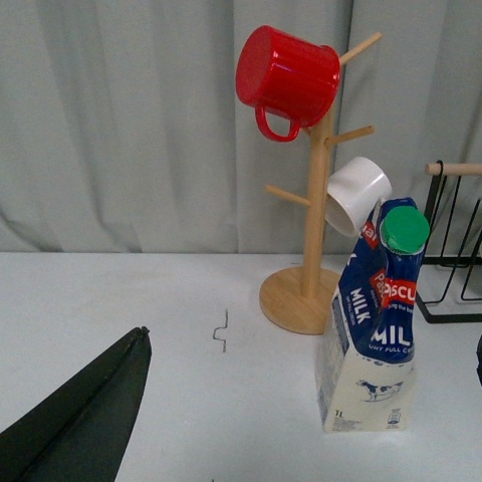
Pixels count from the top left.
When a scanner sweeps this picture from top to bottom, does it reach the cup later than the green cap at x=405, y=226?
no
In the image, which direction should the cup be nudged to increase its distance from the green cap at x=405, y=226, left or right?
left
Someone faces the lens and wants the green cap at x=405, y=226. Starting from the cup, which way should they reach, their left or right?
left
